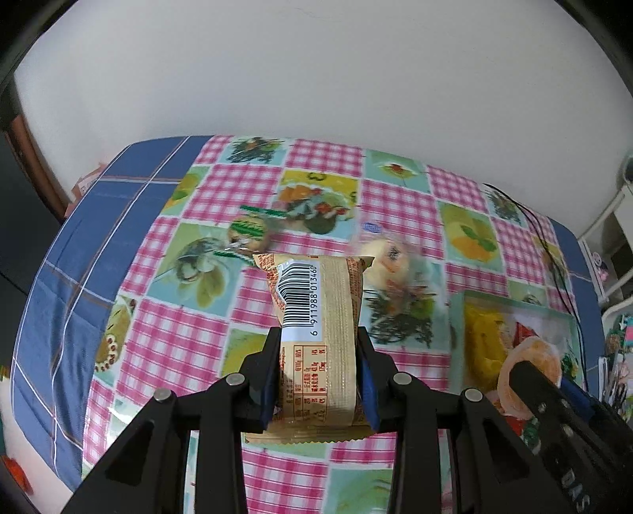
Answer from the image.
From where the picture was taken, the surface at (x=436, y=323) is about 25.2 centimeters away.
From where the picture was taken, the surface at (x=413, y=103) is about 31.1 centimeters away.
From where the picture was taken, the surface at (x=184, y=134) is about 41.7 centimeters away.
